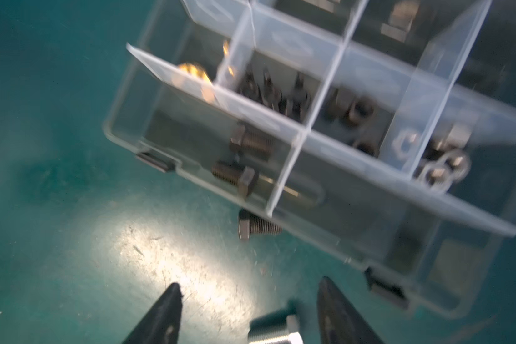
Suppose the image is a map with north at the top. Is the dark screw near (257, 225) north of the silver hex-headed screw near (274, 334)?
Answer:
yes
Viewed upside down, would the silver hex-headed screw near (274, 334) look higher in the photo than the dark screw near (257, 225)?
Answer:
yes
